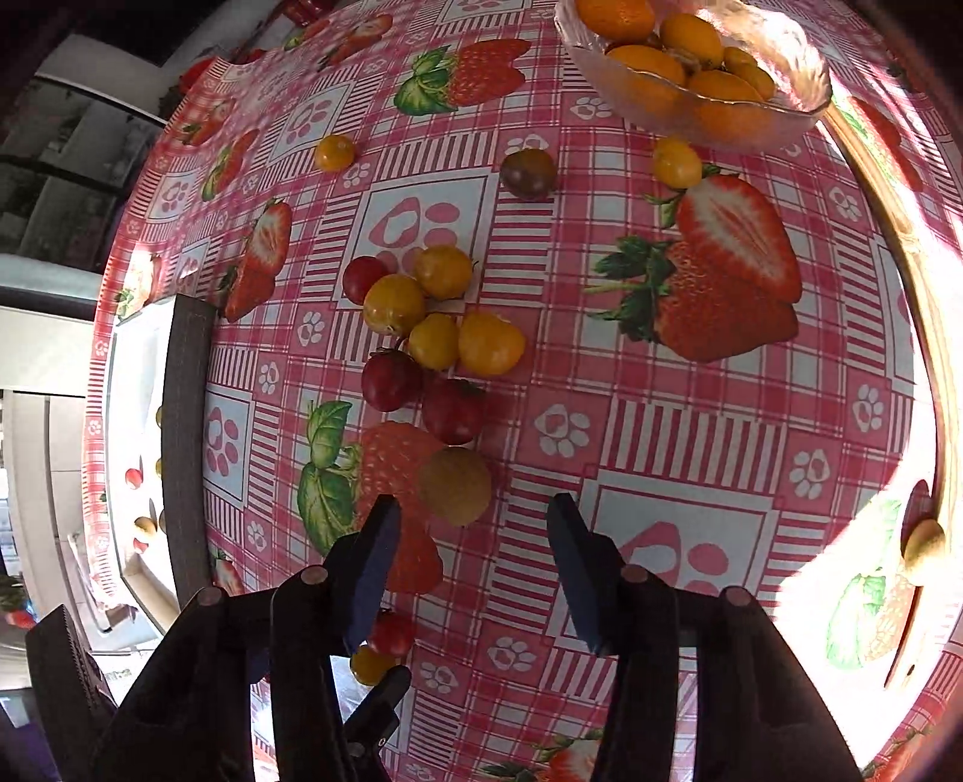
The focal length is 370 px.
the dull yellow-green fruit grasp width: 1.0 inches
line length the dull yellow-green fruit at [455, 486] to the dark tomato at [528, 173]: 4.6 inches
